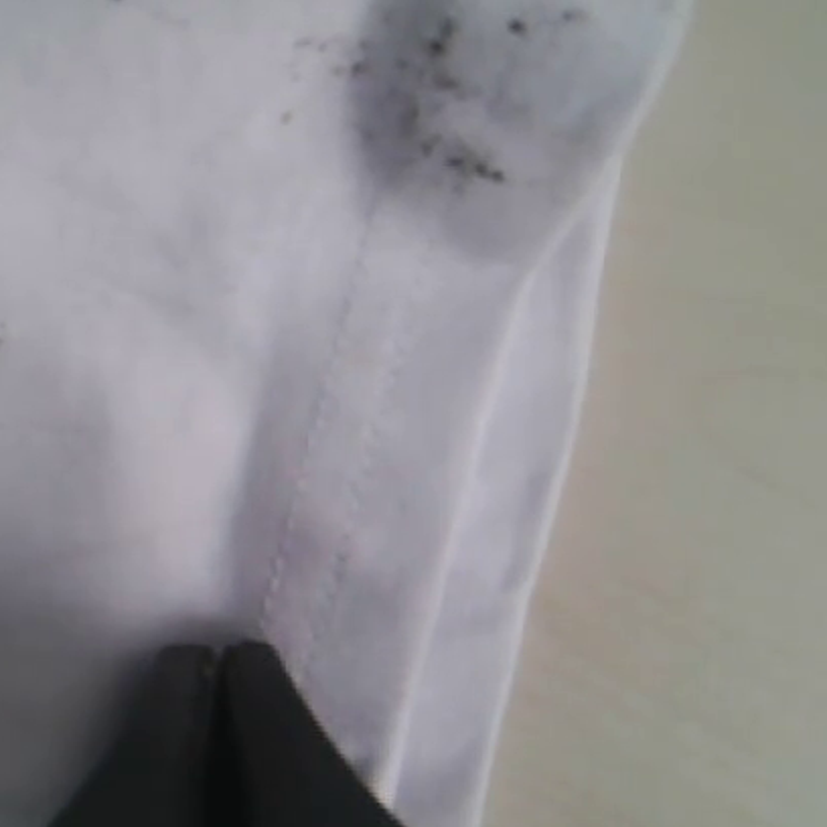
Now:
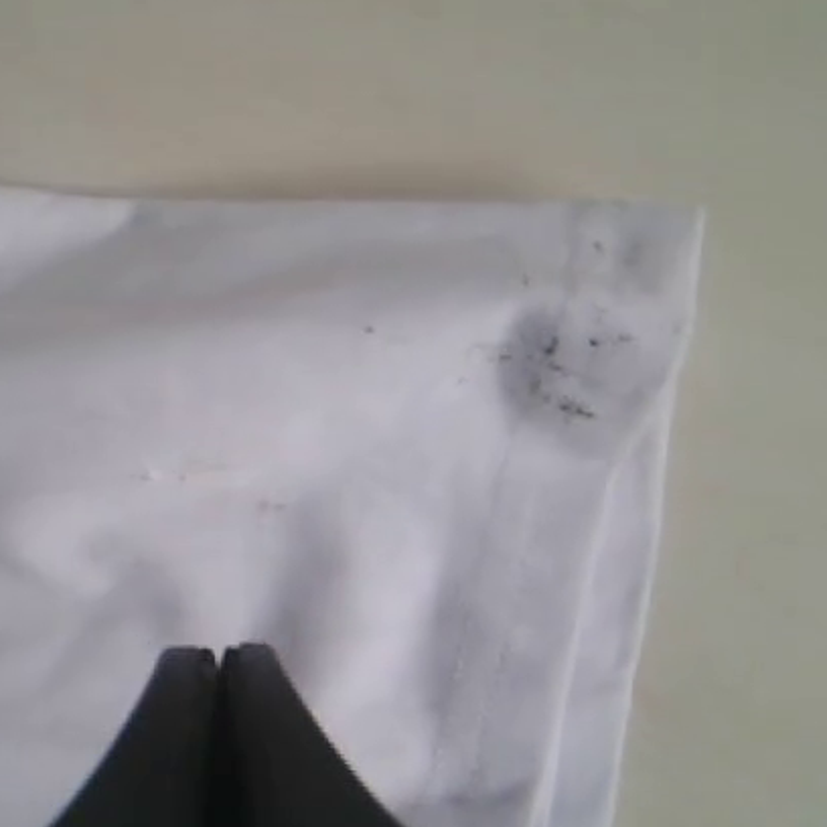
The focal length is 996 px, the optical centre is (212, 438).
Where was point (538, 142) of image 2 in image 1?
out of view
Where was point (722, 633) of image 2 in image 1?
[661, 533]
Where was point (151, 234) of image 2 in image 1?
out of view
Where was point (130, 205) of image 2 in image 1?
out of view
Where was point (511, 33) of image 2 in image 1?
out of view
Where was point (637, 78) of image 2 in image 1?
out of view
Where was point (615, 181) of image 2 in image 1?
out of view
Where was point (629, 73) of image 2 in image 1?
out of view
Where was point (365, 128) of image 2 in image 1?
out of view
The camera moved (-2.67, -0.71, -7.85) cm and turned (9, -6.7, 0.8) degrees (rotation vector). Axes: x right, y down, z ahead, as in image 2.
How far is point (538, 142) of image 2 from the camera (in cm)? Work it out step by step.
Match in image 1: out of view, so can't triangulate
Depth by eye ≈ 21.5 cm
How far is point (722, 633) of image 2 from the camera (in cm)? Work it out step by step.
Match in image 1: (661, 533)
Lens distortion: small
Corrected for the turn = (661, 533) rotated by (-9, 6.7, -0.8) degrees = (828, 699)
Disparity in x = 828 − 722 = 106 px
Pixels from centre = 828 − 212 = 616 px
Depth = (focal length × move right − pixels from centre × move ahead) / disparity = (996 × (-2.67) − 616 × (-7.85)) / 106 = (-2659.32 − (-4835.6)) / 106 = 2176.28 / 106 = 20.5 cm
